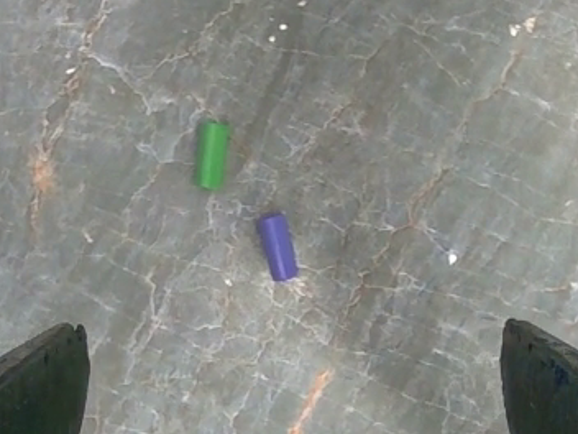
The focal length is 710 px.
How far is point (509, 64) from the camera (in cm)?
32.0
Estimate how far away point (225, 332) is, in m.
0.347
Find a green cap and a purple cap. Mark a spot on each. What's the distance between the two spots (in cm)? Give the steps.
Green cap: at (212, 153), depth: about 32.5 cm
Purple cap: at (276, 245), depth: about 33.0 cm
Difference in the image plane: about 5.1 cm
Depth difference = 33.0 - 32.5 = 0.5 cm
Total distance = sqrt(difference in the image plane^2 + depth difference^2) = sqrt(5.1^2 + 0.5^2) = 5.1 cm
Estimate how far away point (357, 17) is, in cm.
32.2
